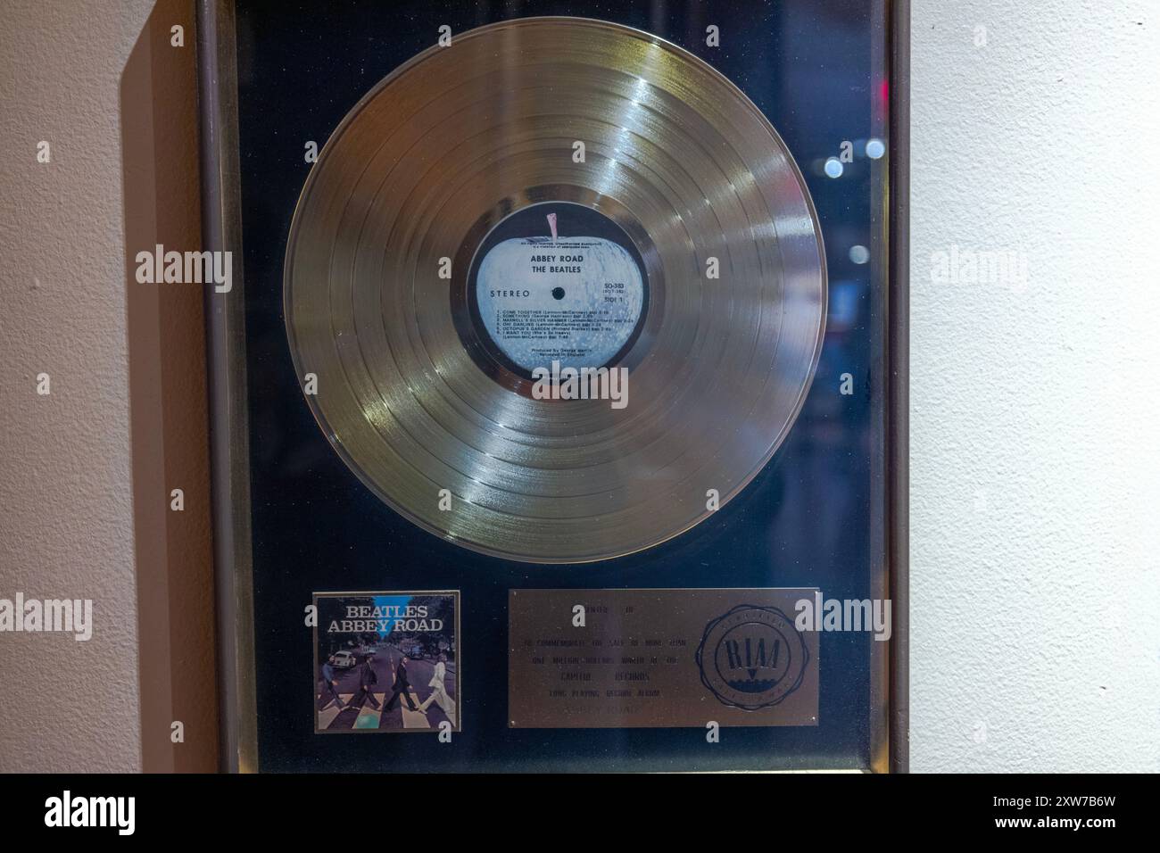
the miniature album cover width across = 8 cm
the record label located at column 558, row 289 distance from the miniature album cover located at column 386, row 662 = 23 cm
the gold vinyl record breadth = 30 cm
